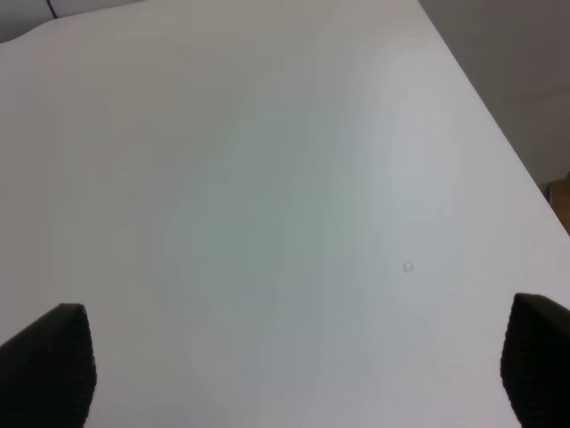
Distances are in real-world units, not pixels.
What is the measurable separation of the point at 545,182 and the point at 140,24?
847 millimetres

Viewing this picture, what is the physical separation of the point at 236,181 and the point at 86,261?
5.42 inches

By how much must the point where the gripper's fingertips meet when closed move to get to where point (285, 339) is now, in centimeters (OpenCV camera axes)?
(-0.3, 5.4, 25.3)

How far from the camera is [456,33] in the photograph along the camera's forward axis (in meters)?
0.78

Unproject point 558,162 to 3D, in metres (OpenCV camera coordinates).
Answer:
(0.538, -0.107, 1.057)

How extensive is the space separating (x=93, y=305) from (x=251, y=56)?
312 millimetres

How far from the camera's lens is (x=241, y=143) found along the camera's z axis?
1.622ft

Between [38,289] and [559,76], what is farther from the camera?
[559,76]

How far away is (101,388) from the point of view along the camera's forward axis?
1.180ft

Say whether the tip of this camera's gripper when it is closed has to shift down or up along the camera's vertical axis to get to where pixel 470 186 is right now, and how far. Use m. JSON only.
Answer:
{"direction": "up", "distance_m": 0.056}

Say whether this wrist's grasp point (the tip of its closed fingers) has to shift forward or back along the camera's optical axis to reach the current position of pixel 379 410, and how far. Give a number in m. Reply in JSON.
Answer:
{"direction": "forward", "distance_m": 0.220}

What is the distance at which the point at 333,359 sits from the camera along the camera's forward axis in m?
0.36

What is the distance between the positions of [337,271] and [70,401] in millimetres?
308

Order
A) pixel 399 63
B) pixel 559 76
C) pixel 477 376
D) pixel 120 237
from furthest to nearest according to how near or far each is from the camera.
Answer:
pixel 559 76 > pixel 399 63 > pixel 120 237 > pixel 477 376

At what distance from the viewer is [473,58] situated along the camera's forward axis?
2.673 ft

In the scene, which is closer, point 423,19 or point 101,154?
point 101,154

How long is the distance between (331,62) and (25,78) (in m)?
0.32

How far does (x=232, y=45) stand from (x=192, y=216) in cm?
23.6

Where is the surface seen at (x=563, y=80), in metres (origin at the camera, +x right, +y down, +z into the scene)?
(0.452, -0.220, 0.874)

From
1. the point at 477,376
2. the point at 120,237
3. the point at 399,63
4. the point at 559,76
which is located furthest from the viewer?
the point at 559,76

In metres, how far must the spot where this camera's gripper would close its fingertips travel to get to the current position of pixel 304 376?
0.25

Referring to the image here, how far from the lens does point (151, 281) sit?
1.340 ft

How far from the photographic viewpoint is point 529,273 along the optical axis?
39.4 centimetres

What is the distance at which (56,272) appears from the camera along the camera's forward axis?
418 millimetres

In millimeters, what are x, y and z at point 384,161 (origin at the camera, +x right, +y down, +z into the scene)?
(89, -49, 469)

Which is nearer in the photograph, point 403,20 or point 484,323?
point 484,323

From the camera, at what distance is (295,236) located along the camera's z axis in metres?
0.42
